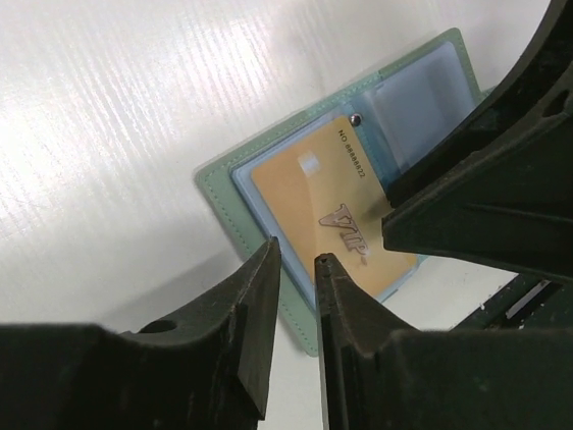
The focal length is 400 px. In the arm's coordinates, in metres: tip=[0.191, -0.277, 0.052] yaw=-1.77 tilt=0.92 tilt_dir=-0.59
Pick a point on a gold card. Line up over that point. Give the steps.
Gold card: at (320, 187)
Going straight down, the gripper lands at: (261, 250)
Offset right in the picture ≈ 0.025 m
Offset up in the picture ≈ 0.028 m
Picture right, in the arm's axes = (cos(yaw), sin(yaw)) = (cos(-1.77), sin(-1.77)) = (-0.198, -0.980)
Picture up, in the arm's axes = (-sin(yaw), cos(yaw)) = (0.980, -0.198)
Move = offset right · picture right + offset up · picture up = 0.025 · (-0.198, -0.980) + 0.028 · (0.980, -0.198) = (0.022, -0.030) m
New position = tip + move = (0.191, -0.277) + (0.022, -0.030) = (0.213, -0.307) m
Length of the move = √(0.022² + (-0.030)²) = 0.037 m
Already lined up (within 0.02 m)? 0.037 ≥ 0.02, so no
